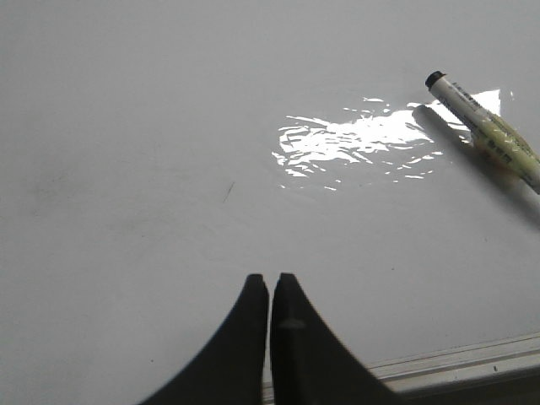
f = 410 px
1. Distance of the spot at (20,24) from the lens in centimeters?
That's 37.3 cm.
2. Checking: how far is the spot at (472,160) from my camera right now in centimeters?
I'd say 29.2 cm.
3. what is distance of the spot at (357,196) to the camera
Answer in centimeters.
Roughly 28.7 cm from the viewpoint.
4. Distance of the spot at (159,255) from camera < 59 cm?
yep
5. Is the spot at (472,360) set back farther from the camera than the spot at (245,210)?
nope
